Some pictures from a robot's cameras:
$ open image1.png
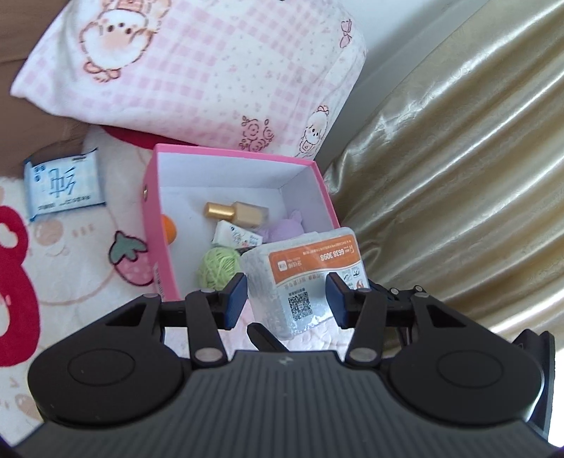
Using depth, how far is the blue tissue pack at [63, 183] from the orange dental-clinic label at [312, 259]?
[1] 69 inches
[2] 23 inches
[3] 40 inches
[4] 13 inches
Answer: [4] 13 inches
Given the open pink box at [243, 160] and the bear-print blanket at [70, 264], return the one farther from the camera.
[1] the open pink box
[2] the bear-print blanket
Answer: [1] the open pink box
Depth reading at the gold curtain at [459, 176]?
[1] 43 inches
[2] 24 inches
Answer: [2] 24 inches
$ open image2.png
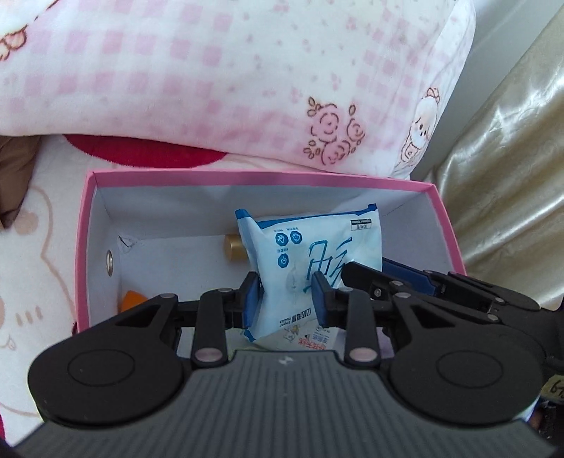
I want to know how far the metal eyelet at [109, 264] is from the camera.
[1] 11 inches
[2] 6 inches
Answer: [2] 6 inches
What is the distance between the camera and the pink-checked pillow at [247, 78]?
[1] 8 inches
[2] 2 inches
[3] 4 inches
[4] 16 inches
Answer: [1] 8 inches
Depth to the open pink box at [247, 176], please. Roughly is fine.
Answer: 6 inches
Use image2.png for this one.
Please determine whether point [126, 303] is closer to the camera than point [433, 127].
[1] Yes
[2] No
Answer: [1] Yes
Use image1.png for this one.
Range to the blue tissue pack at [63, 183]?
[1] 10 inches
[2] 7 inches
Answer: [1] 10 inches
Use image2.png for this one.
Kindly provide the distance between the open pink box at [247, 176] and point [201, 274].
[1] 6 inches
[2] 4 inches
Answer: [2] 4 inches
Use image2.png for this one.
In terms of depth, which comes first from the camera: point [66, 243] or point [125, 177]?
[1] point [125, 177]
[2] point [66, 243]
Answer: [1] point [125, 177]
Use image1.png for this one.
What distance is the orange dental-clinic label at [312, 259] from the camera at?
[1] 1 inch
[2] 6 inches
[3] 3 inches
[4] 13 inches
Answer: [2] 6 inches
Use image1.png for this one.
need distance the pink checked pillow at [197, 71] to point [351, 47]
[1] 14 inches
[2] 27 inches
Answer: [1] 14 inches
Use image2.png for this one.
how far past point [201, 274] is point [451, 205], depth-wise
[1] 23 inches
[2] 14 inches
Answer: [2] 14 inches
